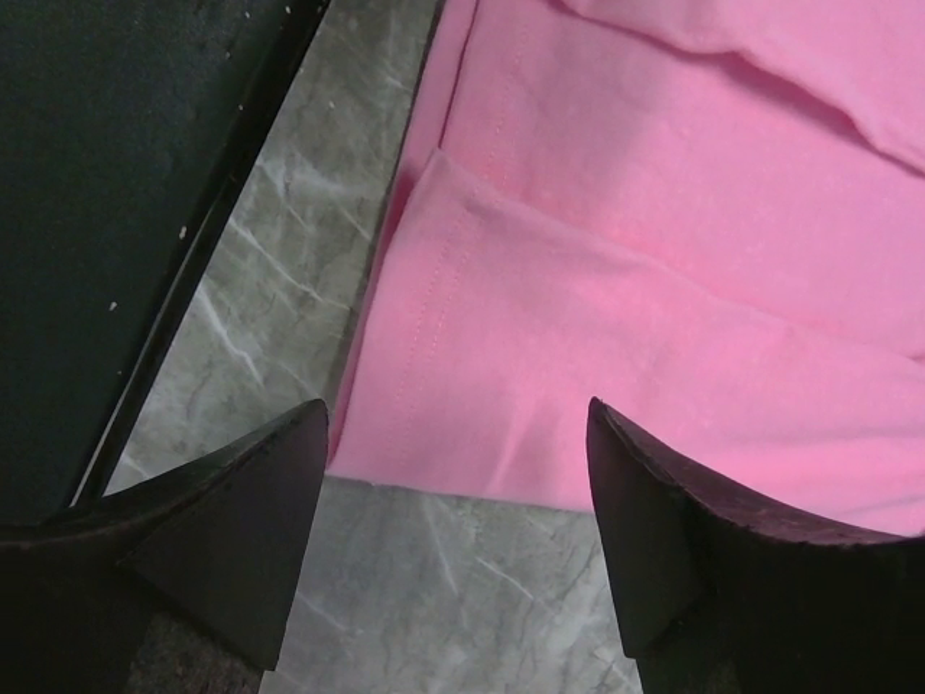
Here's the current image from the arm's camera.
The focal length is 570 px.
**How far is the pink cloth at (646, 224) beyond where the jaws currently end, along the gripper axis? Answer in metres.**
~0.074 metres

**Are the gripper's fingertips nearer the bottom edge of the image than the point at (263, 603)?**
no

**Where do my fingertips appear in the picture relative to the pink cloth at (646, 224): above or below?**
below

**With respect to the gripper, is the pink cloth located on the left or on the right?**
right

